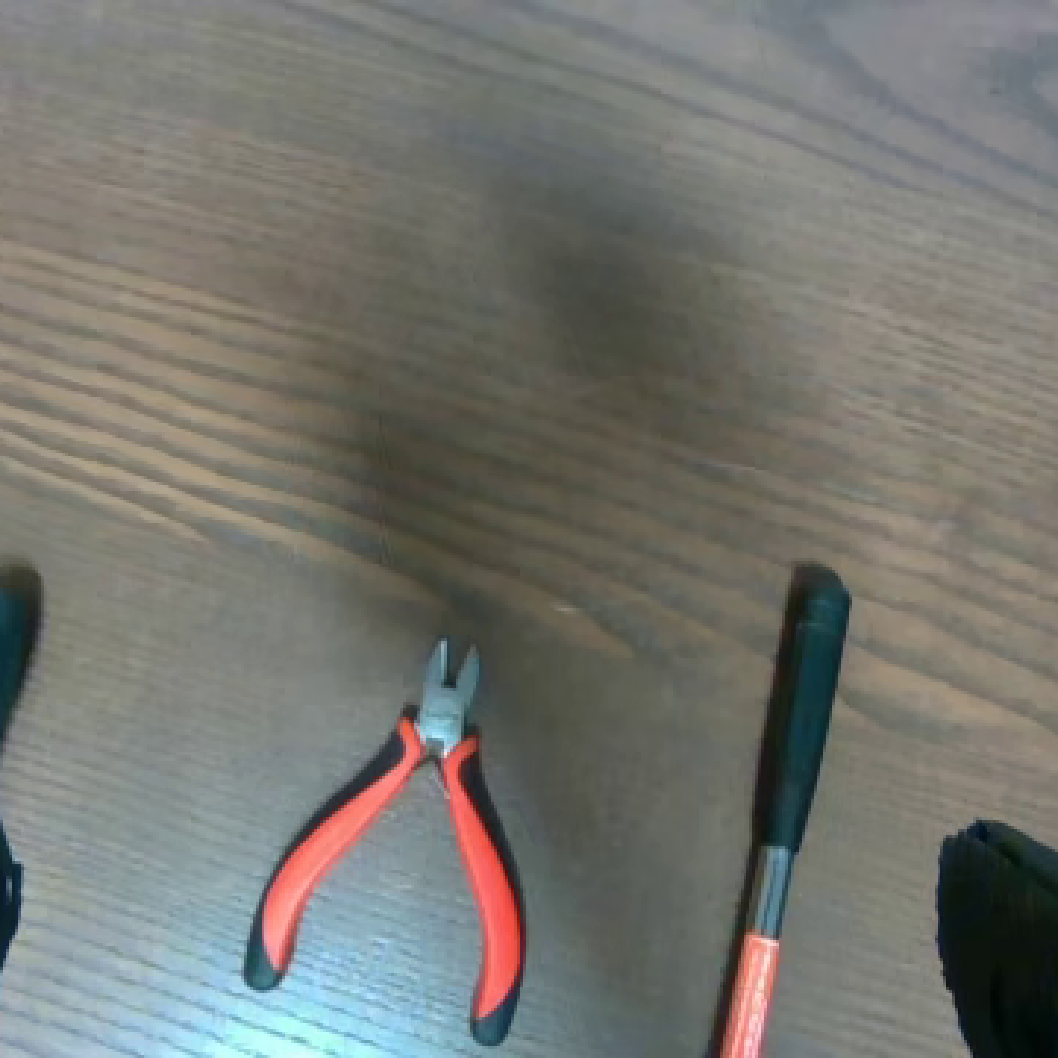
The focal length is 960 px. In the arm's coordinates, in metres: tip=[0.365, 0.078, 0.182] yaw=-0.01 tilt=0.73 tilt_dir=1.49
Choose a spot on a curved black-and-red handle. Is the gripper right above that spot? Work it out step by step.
Curved black-and-red handle: at (345, 818)
Going straight down, the gripper lands at: (434, 821)
Error right in the picture ≈ -0.025 m
Error up in the picture ≈ 0.001 m
Picture right, in the arm's axes = (cos(yaw), sin(yaw)) = (cos(-0.01), sin(-0.01)) = (1.000, -0.010)
Picture up, in the arm's axes = (-sin(yaw), cos(yaw)) = (0.010, 1.000)
Move = error right × picture right + error up × picture up = -0.025 × (1.000, -0.010) + 0.001 × (0.010, 1.000) = (-0.025, 0.001) m
New position = tip + move = (0.365, 0.078) + (-0.025, 0.001) = (0.340, 0.079) m
Length of the move = √((-0.025)² + 0.001²) = 0.025 m
Lined up (within 0.02 m)? 0.025 ≥ 0.02, so no
